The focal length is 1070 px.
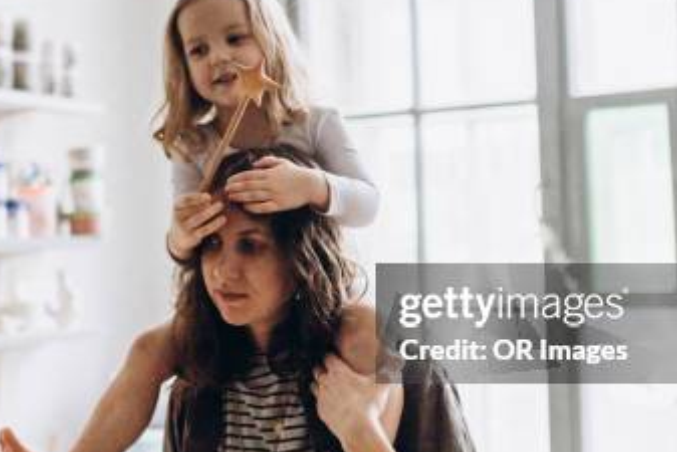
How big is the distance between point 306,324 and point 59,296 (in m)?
1.76

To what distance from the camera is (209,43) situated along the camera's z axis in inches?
61.9

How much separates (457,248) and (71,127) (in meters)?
1.14

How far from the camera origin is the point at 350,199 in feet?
4.49

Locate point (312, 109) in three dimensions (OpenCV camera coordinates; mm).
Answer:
(-39, -172, 1582)

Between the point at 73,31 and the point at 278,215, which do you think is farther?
the point at 73,31

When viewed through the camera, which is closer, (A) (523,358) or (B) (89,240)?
(A) (523,358)

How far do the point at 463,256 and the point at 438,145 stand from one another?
310 millimetres

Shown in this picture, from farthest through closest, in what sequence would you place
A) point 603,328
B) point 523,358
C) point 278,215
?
point 603,328
point 523,358
point 278,215

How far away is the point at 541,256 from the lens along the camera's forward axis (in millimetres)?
2775

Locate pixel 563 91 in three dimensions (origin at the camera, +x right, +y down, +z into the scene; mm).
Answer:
(573, -344, 2775)

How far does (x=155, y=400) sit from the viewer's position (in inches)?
54.3

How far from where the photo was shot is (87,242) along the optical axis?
9.20ft

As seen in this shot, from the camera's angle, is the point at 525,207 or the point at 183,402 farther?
the point at 525,207

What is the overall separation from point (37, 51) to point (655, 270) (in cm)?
164

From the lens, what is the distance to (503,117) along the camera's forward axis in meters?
2.87

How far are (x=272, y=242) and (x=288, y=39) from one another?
1.56 feet

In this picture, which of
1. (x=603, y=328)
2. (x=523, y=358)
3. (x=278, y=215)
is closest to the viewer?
(x=278, y=215)

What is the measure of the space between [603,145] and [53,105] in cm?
140

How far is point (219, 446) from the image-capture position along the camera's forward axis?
1.30 metres

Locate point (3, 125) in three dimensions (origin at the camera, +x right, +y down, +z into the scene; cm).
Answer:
(-88, -26, 276)

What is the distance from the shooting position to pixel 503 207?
2.87m

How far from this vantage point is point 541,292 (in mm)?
2637
